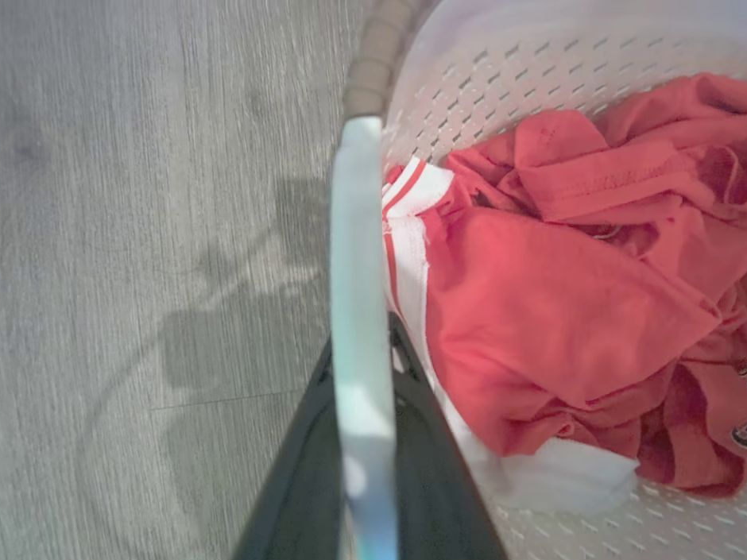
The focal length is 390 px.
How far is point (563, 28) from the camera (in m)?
0.135
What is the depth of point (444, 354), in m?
0.181
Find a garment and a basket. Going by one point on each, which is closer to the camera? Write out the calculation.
Garment: pixel (609, 304), depth ~ 19.2 cm
Basket: pixel (468, 64), depth ~ 13.7 cm
Compare the depths: 13.7 < 19.2
Closer: basket
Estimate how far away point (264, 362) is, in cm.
24.0
